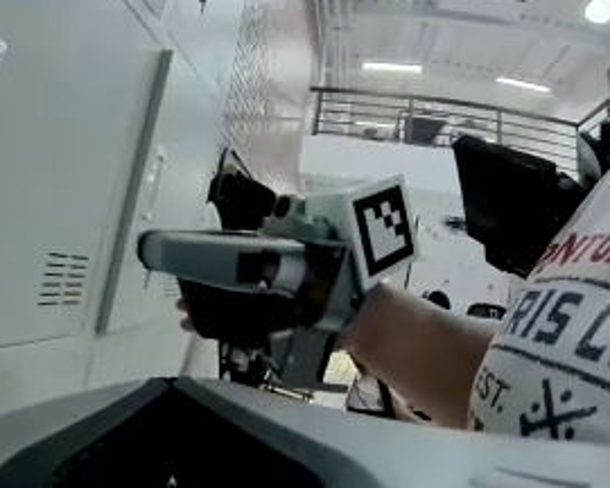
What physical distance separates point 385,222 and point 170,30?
43.0 cm

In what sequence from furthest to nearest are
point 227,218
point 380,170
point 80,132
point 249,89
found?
point 380,170 > point 249,89 > point 227,218 > point 80,132

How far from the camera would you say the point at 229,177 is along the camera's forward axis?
136.4cm

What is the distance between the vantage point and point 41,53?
8.38 inches

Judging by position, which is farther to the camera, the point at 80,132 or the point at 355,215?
the point at 80,132

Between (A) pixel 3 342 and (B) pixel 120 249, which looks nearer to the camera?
(A) pixel 3 342

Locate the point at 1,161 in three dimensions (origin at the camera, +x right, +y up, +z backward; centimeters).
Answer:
(-24.0, 6.9, -19.6)

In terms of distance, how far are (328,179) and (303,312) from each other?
14.924ft

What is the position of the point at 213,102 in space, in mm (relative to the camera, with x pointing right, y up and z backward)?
(-168, 285, -636)

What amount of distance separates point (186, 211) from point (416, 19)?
19.367 feet

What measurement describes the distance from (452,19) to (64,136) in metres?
6.14

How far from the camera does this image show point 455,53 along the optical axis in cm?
545.9

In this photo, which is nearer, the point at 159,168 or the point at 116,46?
the point at 116,46

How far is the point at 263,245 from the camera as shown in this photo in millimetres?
210

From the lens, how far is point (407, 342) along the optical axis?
28.7cm

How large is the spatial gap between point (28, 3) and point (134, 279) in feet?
1.22

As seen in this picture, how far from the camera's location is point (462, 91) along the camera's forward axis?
18.503 ft

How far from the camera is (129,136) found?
0.38m

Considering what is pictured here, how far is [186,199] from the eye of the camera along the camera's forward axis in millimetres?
581

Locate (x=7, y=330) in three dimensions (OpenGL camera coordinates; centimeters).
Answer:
(-26.9, -9.2, -23.3)

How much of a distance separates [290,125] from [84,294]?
358.5 cm

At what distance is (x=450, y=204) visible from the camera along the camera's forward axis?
458.6 centimetres

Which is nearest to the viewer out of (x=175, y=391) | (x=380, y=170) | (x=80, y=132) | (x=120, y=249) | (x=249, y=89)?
(x=175, y=391)
